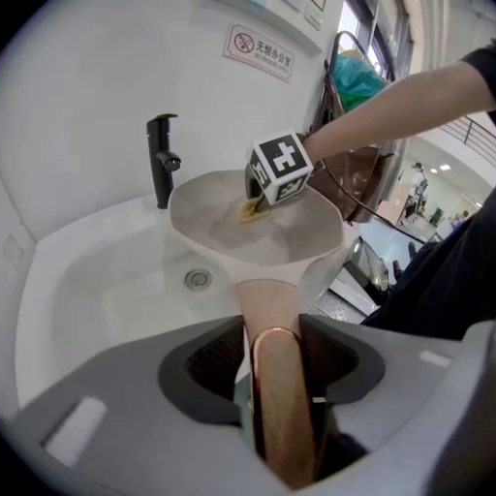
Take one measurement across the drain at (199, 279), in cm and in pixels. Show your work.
Physical span: about 6.6 cm
Endpoints: (184, 282), (212, 277)
Apparent span = sqrt((212 - 184)^2 + (282 - 277)^2) = 28 px
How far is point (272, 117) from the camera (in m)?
0.413
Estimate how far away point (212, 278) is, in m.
0.335
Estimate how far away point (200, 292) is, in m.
0.305
